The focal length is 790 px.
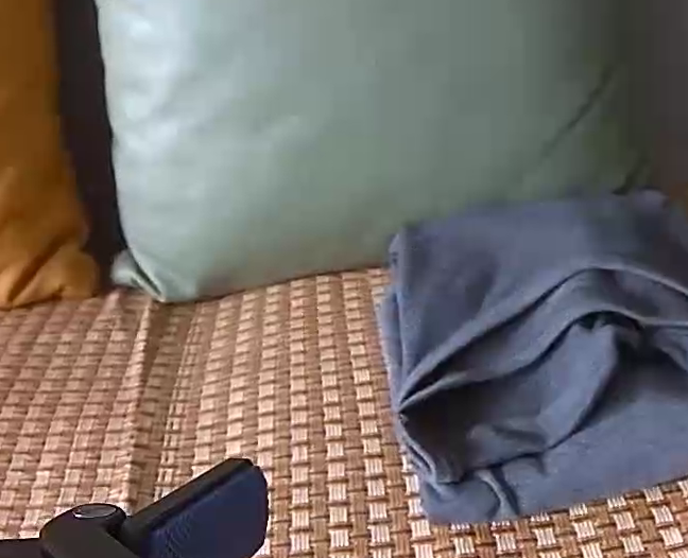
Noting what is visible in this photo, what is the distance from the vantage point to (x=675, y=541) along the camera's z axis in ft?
1.034

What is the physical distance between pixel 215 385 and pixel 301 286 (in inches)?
4.52

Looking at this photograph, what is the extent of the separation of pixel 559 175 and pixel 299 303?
203 millimetres

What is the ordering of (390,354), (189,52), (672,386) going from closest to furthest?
(672,386)
(390,354)
(189,52)

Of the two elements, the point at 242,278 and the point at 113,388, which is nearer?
the point at 113,388

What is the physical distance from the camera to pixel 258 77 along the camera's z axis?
527 mm

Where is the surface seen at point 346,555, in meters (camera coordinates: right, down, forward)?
(-0.002, 0.122, 0.338)

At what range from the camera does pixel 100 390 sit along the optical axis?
46.8 centimetres

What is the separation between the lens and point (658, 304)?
387 millimetres

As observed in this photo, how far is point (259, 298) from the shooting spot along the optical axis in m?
0.549

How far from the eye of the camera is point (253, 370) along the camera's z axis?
0.469 meters

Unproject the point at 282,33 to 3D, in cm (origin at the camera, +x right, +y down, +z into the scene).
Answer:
(-4.5, -16.3, 51.5)

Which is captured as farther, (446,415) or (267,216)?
(267,216)

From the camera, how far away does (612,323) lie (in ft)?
1.259

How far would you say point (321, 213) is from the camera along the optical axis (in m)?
0.555

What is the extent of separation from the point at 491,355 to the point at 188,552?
305 millimetres

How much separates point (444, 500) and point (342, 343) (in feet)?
0.505

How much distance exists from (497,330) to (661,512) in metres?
0.128

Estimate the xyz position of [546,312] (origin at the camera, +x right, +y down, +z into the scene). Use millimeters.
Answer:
(104, 17, 402)

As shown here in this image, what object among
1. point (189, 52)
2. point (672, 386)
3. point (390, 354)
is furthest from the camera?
point (189, 52)

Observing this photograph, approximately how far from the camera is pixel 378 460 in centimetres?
38.7

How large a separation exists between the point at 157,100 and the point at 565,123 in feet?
0.953
